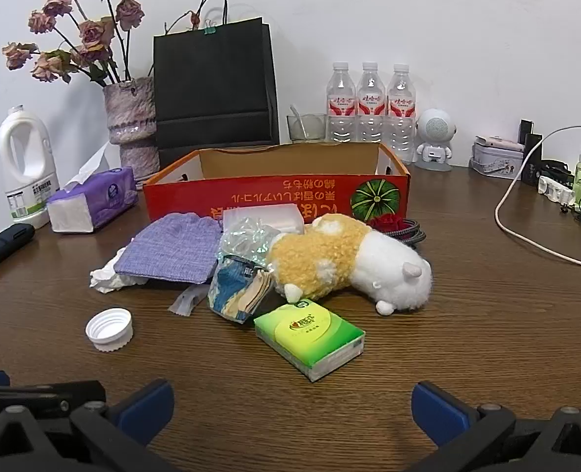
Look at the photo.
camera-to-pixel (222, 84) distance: 704 millimetres
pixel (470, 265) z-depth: 358 millimetres
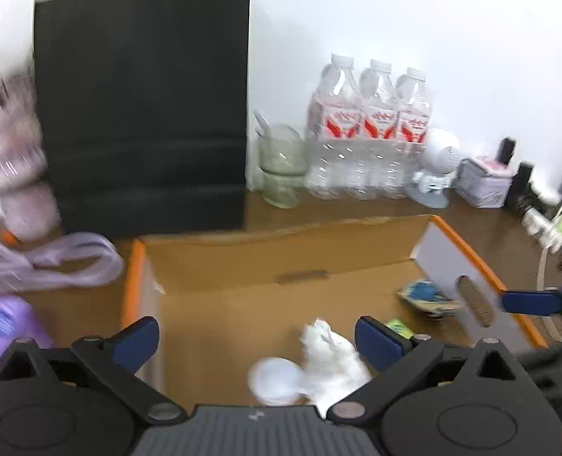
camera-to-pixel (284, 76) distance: 428 millimetres
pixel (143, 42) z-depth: 271 millimetres
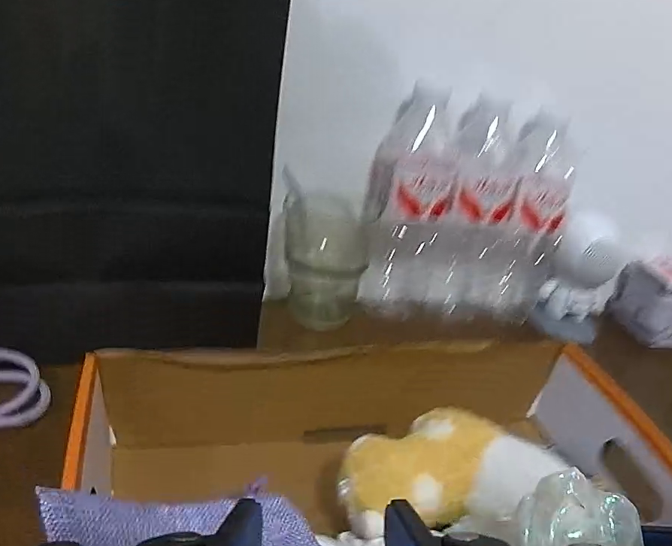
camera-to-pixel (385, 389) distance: 364 millimetres
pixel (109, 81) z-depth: 350 millimetres
